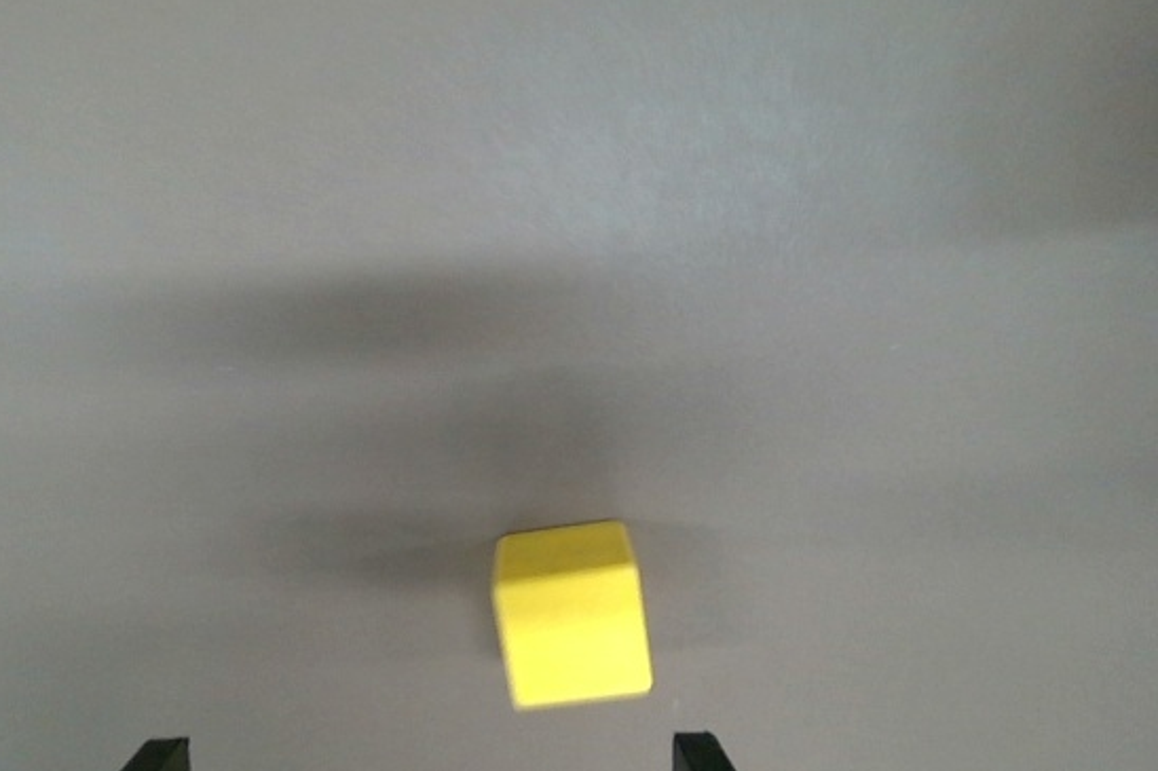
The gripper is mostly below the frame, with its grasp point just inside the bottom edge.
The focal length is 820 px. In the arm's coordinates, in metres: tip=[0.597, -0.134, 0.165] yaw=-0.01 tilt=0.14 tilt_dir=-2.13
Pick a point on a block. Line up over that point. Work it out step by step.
Block: at (563, 584)
Going straight down, the gripper lands at: (484, 509)
Error right in the image ≈ 0.029 m
Error up in the image ≈ -0.009 m
Image right, in the arm's axes = (cos(yaw), sin(yaw)) = (cos(-0.01), sin(-0.01)) = (1.000, -0.010)
Image up, in the arm's axes = (-sin(yaw), cos(yaw)) = (0.010, 1.000)
Move = error right × image right + error up × image up = 0.029 × (1.000, -0.010) + (-0.009) × (0.010, 1.000) = (0.029, -0.009) m
Target = tip + move = (0.597, -0.134) + (0.029, -0.009) = (0.626, -0.143) m
Length of the move = √(0.029² + (-0.009)²) = 0.030 m
Lined up to begin with (within 0.02 m)? 0.030 ≥ 0.02, so no
